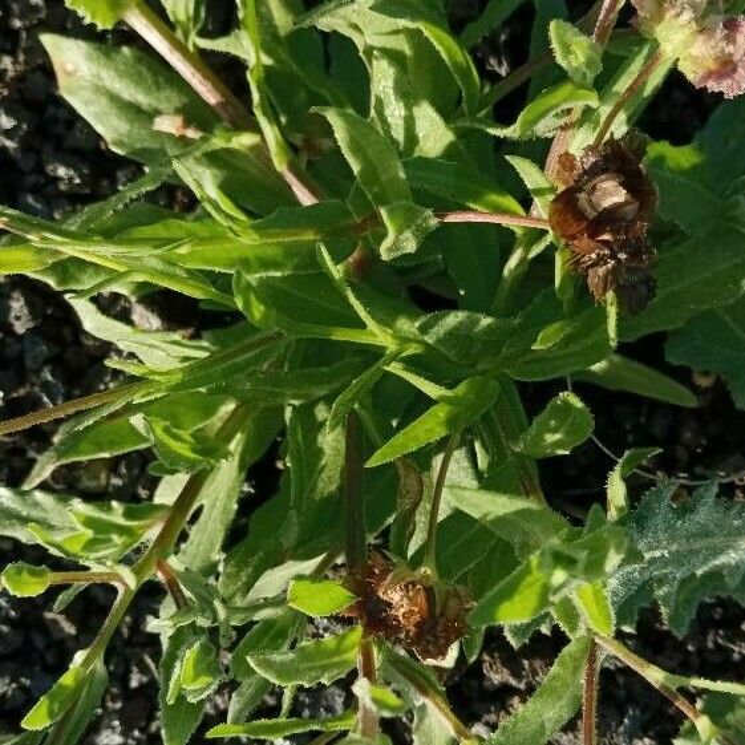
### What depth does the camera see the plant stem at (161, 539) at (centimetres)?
About 31 centimeters

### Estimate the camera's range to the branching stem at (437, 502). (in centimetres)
About 30 centimeters

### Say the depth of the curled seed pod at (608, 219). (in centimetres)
About 27 centimeters

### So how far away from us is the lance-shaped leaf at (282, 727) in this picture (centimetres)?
About 28 centimeters

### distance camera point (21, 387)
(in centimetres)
About 38 centimeters

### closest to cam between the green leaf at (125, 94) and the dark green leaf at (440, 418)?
The dark green leaf

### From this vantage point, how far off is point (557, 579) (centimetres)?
About 26 centimeters

